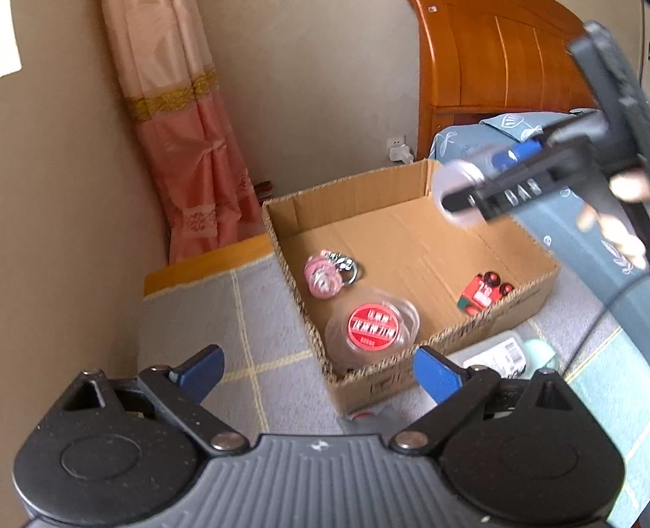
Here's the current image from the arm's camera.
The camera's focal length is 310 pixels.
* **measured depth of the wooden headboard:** 855 mm
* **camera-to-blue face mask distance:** not visible
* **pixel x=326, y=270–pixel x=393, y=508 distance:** 282 mm
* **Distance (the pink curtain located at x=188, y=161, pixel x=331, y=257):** 536 mm
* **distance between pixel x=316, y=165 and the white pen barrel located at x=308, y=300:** no white pen barrel visible
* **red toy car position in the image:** x=483, y=291
